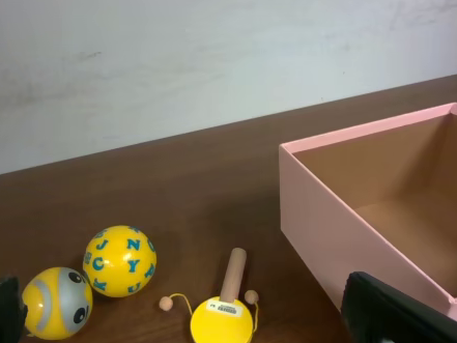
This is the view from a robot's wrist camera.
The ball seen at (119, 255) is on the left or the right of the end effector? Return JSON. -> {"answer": "left"}
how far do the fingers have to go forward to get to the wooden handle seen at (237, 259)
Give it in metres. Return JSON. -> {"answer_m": 0.175}
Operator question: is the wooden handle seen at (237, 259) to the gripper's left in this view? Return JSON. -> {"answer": false}
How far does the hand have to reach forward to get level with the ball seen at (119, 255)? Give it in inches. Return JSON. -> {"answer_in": 6.0}
